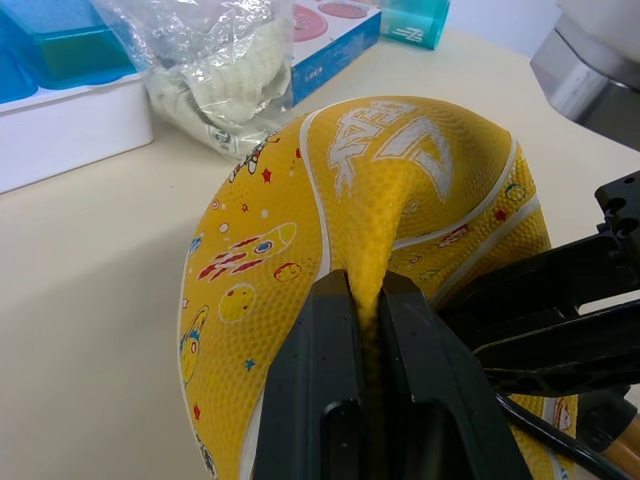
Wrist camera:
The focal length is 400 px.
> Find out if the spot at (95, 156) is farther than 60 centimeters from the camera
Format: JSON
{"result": false}
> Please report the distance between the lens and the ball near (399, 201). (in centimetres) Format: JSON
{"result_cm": 8.7}
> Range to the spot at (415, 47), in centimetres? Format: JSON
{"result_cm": 55.4}
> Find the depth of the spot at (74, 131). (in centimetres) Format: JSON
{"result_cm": 28.2}
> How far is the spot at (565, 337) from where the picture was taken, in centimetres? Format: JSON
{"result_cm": 10.6}
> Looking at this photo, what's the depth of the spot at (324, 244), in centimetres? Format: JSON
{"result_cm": 11.2}
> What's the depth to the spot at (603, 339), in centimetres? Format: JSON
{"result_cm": 10.0}
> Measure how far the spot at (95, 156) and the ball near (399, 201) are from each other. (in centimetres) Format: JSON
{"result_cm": 29.8}
